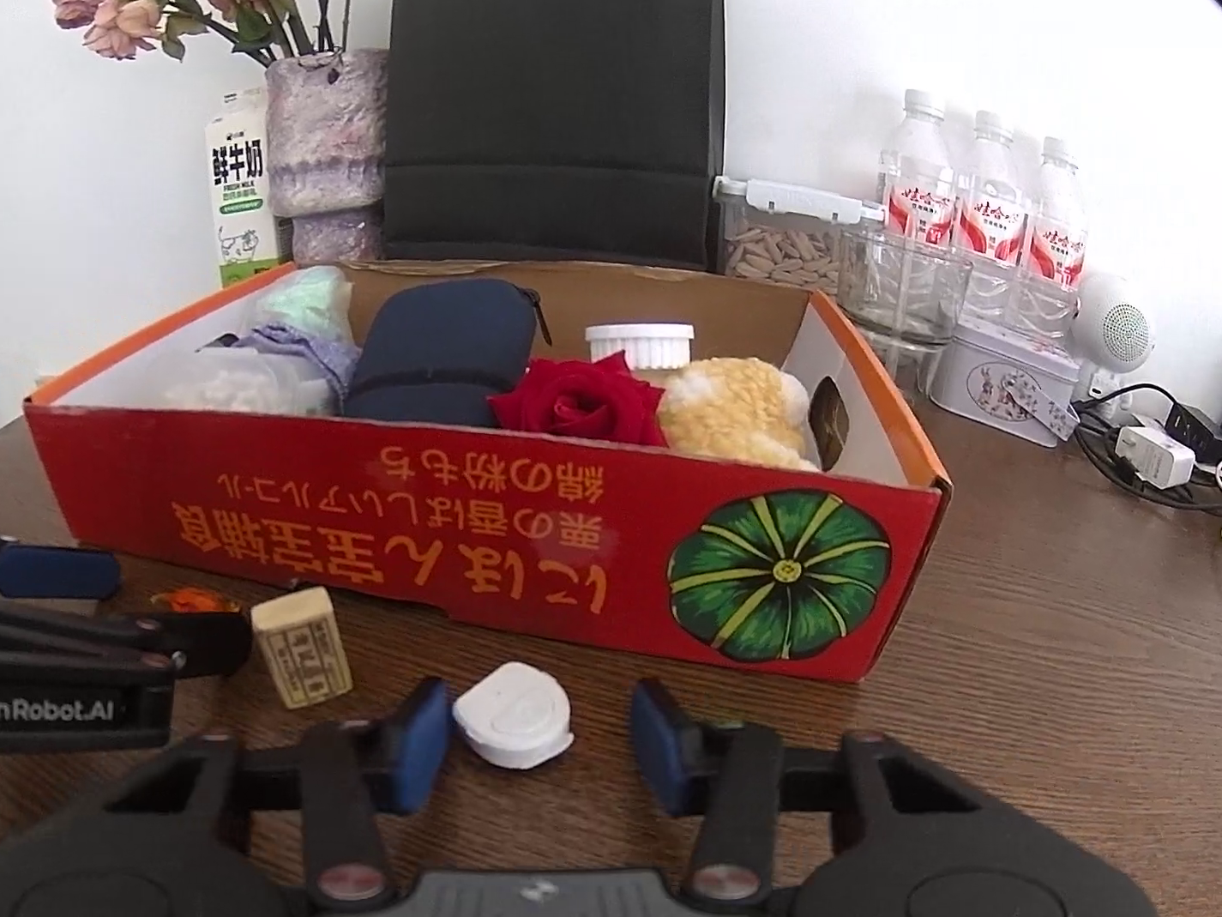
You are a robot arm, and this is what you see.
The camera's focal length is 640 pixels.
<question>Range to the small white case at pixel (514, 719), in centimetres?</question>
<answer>Approx. 15.8 centimetres.</answer>
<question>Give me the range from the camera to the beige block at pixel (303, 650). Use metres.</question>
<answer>Approx. 0.164 metres.</answer>
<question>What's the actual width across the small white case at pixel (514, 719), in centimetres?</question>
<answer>Approx. 2.9 centimetres.</answer>
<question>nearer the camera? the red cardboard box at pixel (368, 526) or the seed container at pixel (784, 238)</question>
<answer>The red cardboard box.</answer>
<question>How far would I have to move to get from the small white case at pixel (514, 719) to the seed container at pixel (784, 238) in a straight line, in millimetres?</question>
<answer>Approx. 374 millimetres.</answer>
